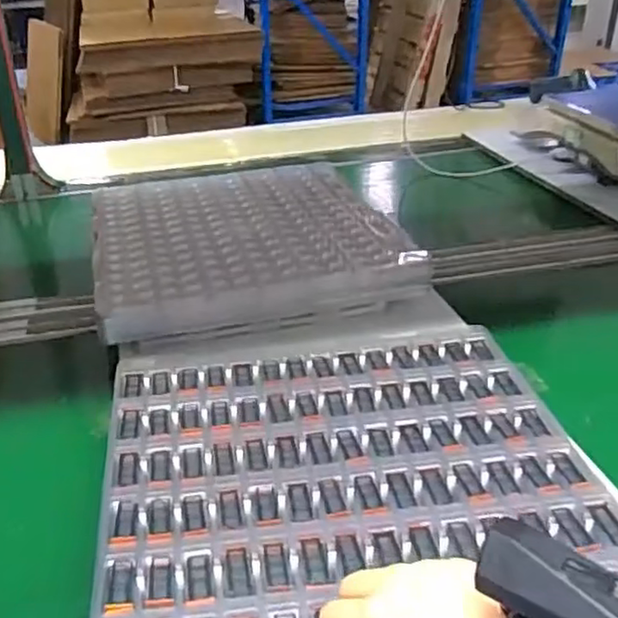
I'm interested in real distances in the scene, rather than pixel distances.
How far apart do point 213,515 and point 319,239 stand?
41.9 centimetres

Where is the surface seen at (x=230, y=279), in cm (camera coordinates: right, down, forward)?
(-9.6, -3.5, 75.7)

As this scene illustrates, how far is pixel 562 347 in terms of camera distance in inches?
98.73

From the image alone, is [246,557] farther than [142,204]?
No

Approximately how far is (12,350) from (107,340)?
1.834 feet

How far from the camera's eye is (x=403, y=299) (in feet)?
2.641

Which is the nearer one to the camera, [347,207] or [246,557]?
[246,557]

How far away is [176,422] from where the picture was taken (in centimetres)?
61.0

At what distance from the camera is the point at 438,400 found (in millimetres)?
643

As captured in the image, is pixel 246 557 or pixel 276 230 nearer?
pixel 246 557

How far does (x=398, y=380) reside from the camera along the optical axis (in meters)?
0.666

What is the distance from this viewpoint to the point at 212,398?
63.5cm

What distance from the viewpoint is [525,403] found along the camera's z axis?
0.637m

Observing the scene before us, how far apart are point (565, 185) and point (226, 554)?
102.6 cm

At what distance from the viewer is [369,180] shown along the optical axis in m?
1.469

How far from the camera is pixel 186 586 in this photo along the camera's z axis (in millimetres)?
464

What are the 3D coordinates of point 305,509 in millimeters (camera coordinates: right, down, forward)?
(-7, 157, 527)

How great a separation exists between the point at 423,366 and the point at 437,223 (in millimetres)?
846

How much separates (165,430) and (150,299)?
0.592ft

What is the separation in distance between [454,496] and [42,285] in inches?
39.46

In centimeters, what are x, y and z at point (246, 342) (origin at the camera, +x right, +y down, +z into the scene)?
(-7.7, 3.7, 75.7)
